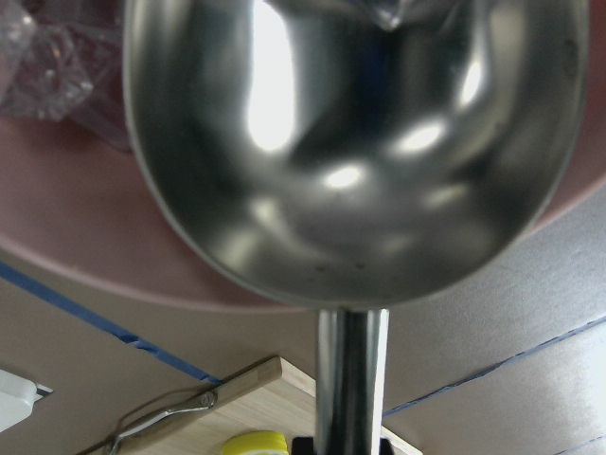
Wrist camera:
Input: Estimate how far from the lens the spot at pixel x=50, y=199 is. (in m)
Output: ~0.117 meters
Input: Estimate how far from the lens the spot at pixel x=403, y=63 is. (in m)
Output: ~0.117 meters
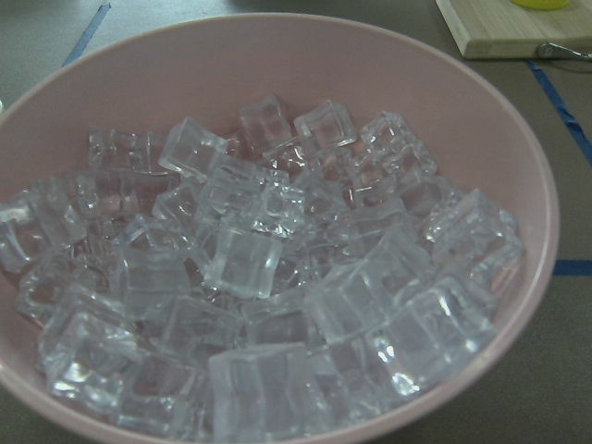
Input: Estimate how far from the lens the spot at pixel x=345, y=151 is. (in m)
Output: ~0.221 meters
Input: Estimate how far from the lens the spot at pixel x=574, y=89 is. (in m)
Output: ~0.349 meters
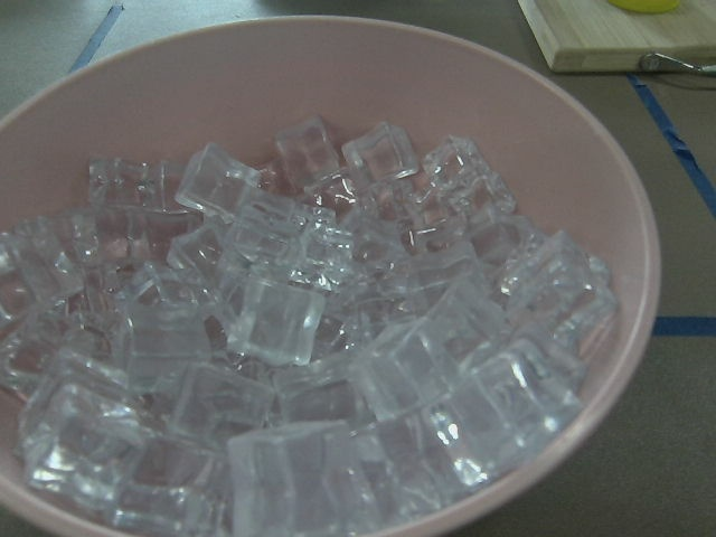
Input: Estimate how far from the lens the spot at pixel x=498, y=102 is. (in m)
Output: ~0.201 meters
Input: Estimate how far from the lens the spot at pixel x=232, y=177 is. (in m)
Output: ~0.207 meters
